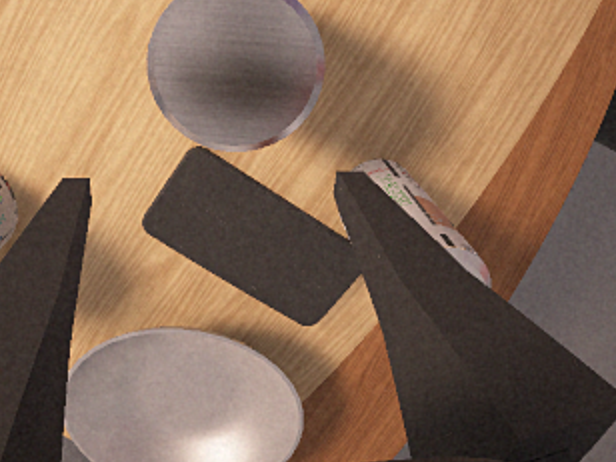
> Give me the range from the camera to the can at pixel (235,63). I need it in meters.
0.208 m
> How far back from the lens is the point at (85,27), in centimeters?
29.1 cm
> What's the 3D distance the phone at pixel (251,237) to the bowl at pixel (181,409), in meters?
0.166 m
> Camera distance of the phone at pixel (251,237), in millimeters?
352 mm
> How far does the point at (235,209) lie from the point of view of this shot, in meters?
0.343 m
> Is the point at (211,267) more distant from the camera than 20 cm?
Yes
